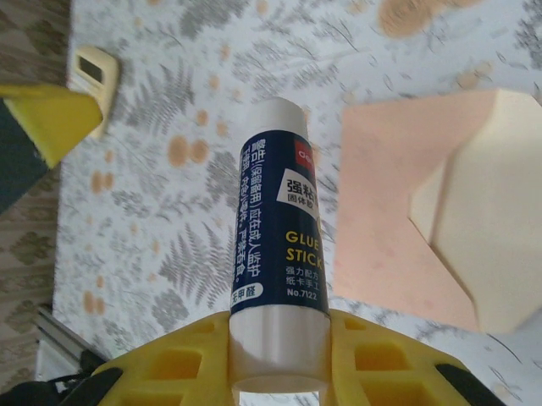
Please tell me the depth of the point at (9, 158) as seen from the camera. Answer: 15.1 cm.
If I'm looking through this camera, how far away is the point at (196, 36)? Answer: 40.3 cm.
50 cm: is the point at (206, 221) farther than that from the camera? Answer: No.
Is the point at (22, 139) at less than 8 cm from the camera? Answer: No.
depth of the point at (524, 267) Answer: 20.6 cm.
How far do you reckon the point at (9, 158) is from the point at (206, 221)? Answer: 24.0 cm.
